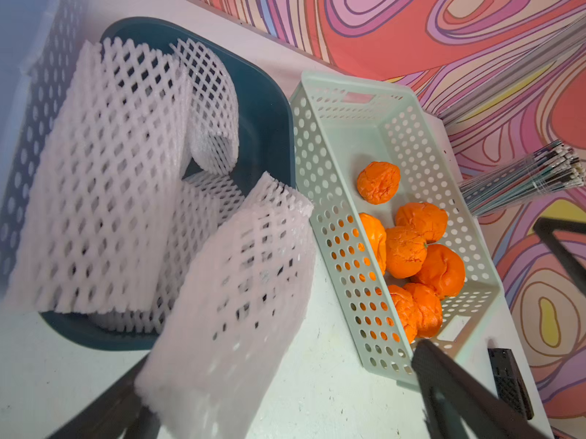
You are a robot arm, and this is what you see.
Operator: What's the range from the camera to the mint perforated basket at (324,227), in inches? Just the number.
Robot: 11.5
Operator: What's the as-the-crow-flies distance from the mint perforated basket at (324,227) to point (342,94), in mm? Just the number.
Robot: 171
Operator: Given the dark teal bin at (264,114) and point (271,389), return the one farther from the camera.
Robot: dark teal bin at (264,114)
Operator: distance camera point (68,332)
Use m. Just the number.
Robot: 0.127
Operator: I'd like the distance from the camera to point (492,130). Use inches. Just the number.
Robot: 24.1
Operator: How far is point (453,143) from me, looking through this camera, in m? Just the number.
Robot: 0.692
